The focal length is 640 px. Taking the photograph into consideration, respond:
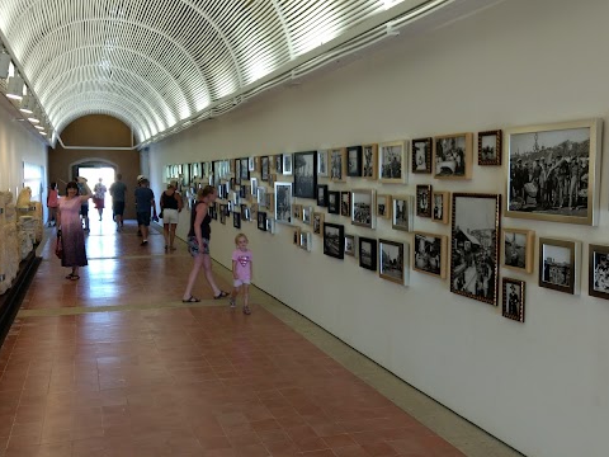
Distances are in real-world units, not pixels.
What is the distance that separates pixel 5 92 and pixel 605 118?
964cm

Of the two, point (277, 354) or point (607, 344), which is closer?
point (607, 344)

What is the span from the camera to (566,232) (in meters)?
4.49

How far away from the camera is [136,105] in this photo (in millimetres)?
26131

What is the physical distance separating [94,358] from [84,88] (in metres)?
18.6

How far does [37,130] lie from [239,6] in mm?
11399

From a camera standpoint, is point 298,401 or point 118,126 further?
point 118,126

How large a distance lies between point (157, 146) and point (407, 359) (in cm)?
2341

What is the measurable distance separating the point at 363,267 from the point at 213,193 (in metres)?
3.76

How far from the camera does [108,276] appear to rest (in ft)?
45.4

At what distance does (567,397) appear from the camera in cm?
449

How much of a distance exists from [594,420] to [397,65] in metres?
4.05

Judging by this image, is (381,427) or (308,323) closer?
(381,427)

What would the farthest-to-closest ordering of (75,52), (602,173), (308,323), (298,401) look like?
(75,52), (308,323), (298,401), (602,173)

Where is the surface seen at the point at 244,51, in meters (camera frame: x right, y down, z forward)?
(-1.09, -3.21, 11.61)

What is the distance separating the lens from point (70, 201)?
12909 millimetres

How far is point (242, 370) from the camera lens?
7258 millimetres

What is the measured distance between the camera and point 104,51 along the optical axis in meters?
17.7

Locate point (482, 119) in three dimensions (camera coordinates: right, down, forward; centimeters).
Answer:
(149, -91, 540)

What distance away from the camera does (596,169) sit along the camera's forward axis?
417 centimetres

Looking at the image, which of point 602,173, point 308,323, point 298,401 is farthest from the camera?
point 308,323

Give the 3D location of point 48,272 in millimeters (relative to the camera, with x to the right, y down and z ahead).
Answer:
(-5803, 993, 14437)

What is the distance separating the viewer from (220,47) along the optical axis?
12.6 meters
